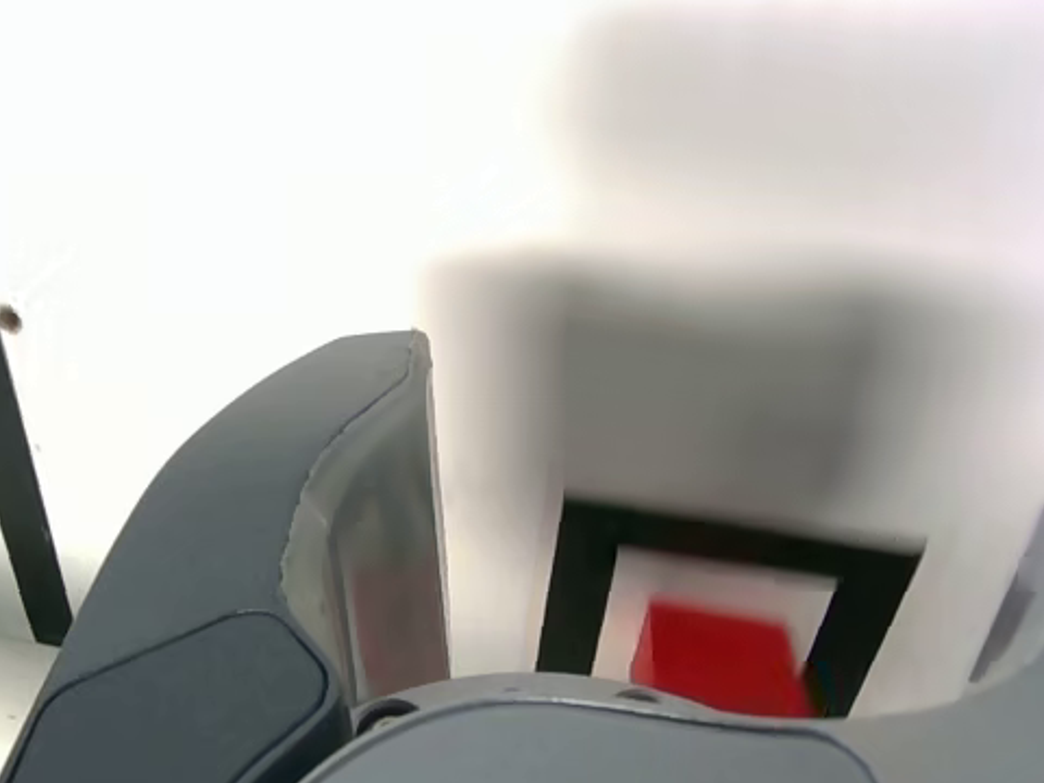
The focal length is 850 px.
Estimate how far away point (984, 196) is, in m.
0.18
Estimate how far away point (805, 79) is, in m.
0.18
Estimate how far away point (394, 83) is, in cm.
19.4
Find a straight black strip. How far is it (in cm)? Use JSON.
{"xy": [3, 462], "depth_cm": 28.0}
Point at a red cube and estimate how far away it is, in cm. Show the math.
Location: (723, 657)
Opposite edges: (640, 638), (800, 678)
Size in the image = √((800 − 640)² + (678 − 638)²) = 165 px
Real size ≈ 4.4 cm
Distance = focal length × real size ÷ size in the image = 850 × 4.4 ÷ 165 = 22.7 cm
